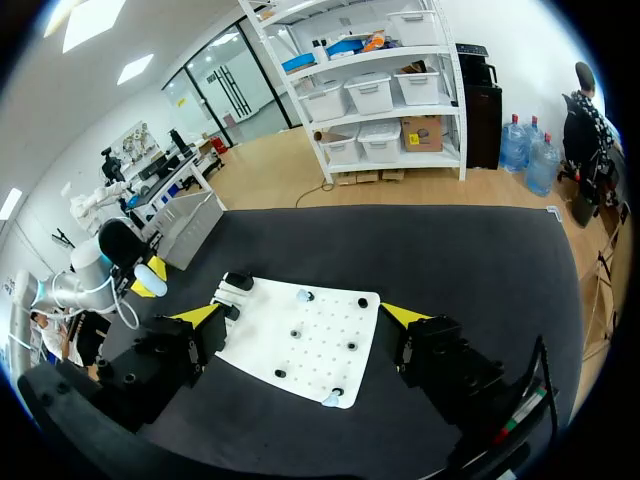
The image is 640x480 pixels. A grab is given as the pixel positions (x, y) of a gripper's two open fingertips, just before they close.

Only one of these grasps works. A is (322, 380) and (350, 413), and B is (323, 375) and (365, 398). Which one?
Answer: A

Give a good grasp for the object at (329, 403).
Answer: [[322, 391], [349, 403]]

